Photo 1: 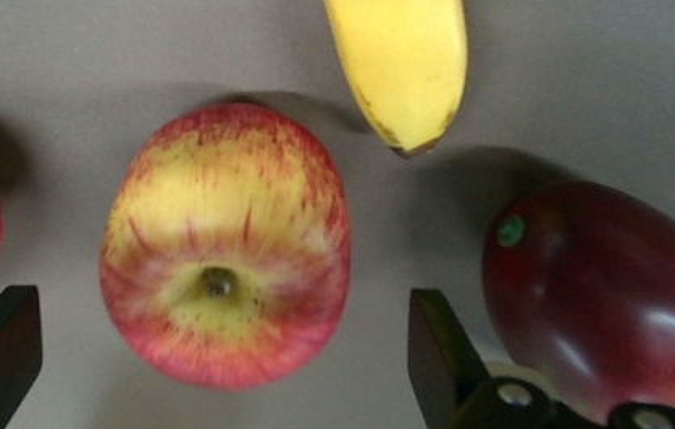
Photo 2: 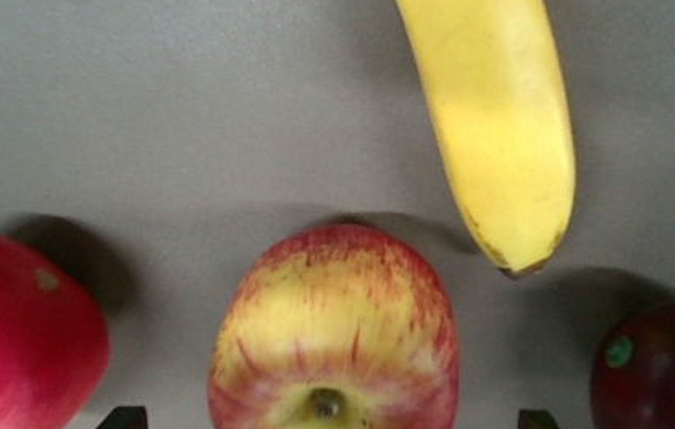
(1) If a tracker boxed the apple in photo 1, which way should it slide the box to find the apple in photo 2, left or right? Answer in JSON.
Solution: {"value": "right"}
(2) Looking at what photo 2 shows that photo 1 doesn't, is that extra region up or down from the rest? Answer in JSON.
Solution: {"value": "up"}
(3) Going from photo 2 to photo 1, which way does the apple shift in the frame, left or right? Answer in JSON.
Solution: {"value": "left"}
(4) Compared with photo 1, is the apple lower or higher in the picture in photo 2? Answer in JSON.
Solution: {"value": "lower"}
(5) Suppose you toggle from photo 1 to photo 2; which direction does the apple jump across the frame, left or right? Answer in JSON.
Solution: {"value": "right"}
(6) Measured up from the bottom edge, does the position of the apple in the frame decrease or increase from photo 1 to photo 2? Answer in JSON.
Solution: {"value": "decrease"}
